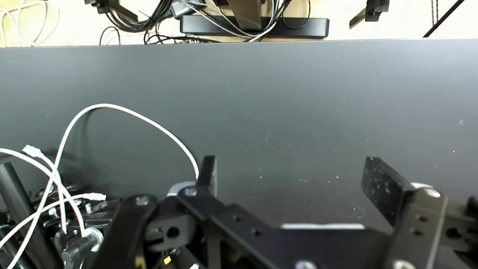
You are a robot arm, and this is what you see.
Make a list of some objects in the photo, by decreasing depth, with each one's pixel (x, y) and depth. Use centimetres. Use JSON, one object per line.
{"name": "white cable", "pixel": [21, 42], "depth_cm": 149.5}
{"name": "black cable", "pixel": [123, 23], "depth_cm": 130.3}
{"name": "black monitor stand", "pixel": [247, 16], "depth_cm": 104.3}
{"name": "white cable", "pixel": [95, 196], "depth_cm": 46.5}
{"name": "white cable", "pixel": [33, 151], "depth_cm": 44.7}

